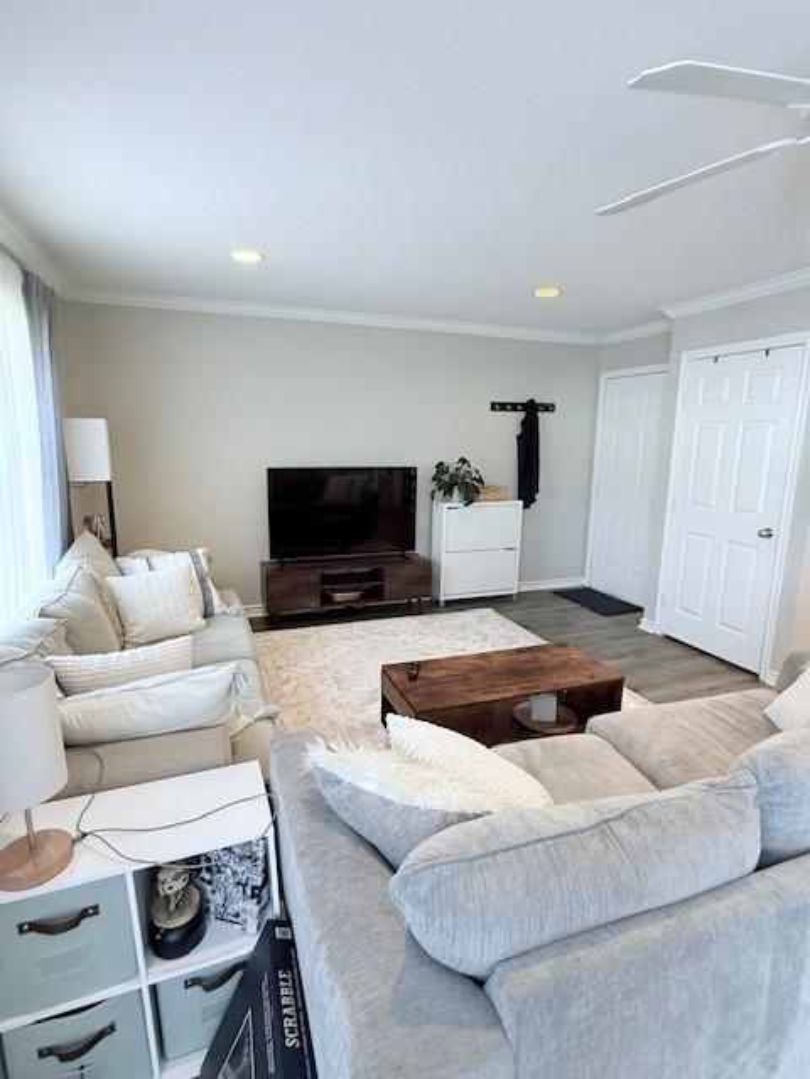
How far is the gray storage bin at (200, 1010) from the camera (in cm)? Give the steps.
Edges: (154, 989), (245, 964)
True size ≈ 21.7 cm
Apparent size = sqrt((245 - 154)^2 + (989 - 964)^2) = 94 px
Focal length ≈ 550 px
Distance = focal length * true size / apparent size = 550 * 21.7 / 94 = 127.0 cm
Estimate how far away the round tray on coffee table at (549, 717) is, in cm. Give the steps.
Edges: (513, 719), (573, 712)
True size ≈ 26.2 cm
Apparent size = sqrt((573 - 513)^2 + (719 - 712)^2) = 60 px
Distance = focal length * true size / apparent size = 550 * 26.2 / 60 = 240.2 cm
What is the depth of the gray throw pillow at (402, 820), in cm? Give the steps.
Edges: (312, 769), (471, 819)
True size ≈ 31.5 cm
Apparent size = sqrt((471 - 312)^2 + (819 - 769)^2) = 167 px
Distance = focal length * true size / apparent size = 550 * 31.5 / 167 = 103.7 cm
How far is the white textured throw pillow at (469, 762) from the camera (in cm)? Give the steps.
Edges: (386, 717), (543, 807)
True size ≈ 42.8 cm
Apparent size = sqrt((543 - 386)^2 + (807 - 717)^2) = 181 px
Distance = focal length * true size / apparent size = 550 * 42.8 / 181 = 130.1 cm
